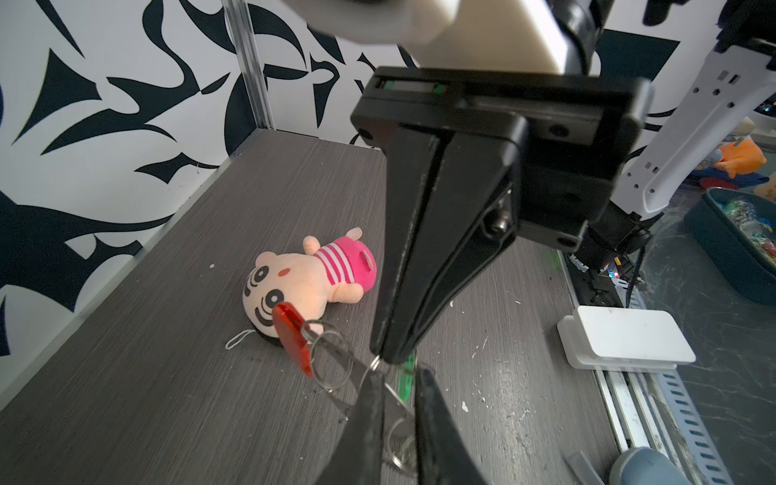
[request] So is the pink-striped plush doll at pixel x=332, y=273 left of the fingers, or right of them?
[reply] From what I can see, left.
